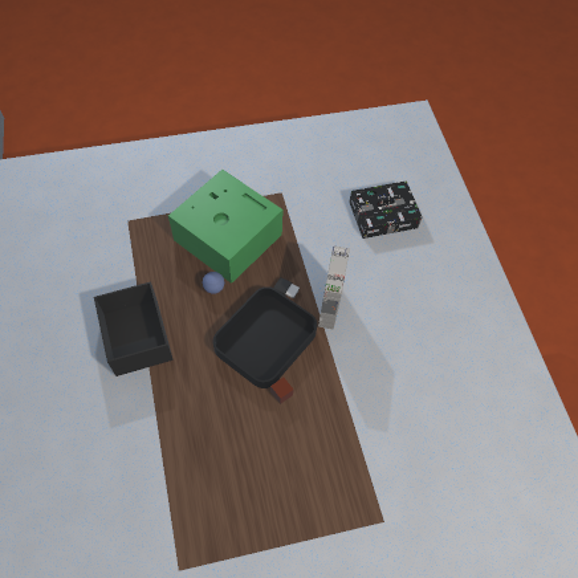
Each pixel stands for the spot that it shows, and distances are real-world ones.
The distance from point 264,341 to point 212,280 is 5.6 inches.
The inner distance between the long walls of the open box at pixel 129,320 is 3.7 inches.
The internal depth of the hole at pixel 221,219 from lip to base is 0.3 inches.
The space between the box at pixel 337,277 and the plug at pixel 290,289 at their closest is 1.8 inches.
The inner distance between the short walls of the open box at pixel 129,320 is 4.8 inches.
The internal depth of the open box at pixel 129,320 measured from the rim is 2.3 inches.
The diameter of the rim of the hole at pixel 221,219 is 1.1 inches.
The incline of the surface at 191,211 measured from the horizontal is 0°.
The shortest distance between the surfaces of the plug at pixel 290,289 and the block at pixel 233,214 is 2.5 inches.
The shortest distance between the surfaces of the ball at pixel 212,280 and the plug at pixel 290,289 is 3.5 inches.
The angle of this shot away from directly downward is 31°.
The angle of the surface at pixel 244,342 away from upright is 90°.
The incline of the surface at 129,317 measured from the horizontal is 0°.
